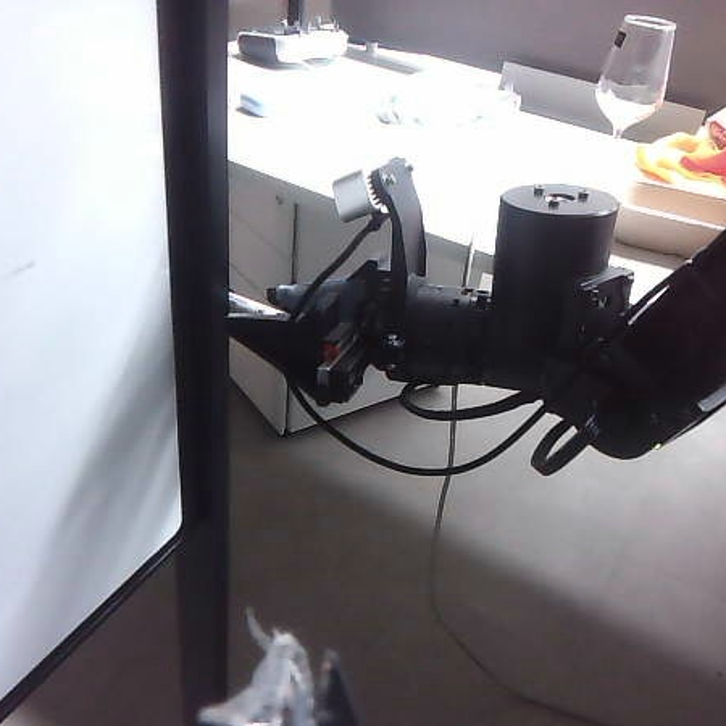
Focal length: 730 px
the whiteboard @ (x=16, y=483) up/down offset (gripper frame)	0.15 m down
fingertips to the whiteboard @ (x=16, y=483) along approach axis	0.24 m
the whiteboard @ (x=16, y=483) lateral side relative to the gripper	Left
